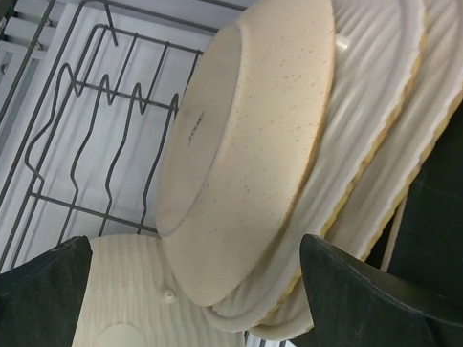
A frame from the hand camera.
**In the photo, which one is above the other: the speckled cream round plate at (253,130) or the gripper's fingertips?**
The speckled cream round plate at (253,130)

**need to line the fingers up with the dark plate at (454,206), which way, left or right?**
Right

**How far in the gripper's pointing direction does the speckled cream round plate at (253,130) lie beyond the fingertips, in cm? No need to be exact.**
~5 cm

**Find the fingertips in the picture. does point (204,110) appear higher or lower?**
Higher

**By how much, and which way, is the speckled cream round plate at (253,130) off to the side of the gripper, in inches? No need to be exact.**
1 in to the right

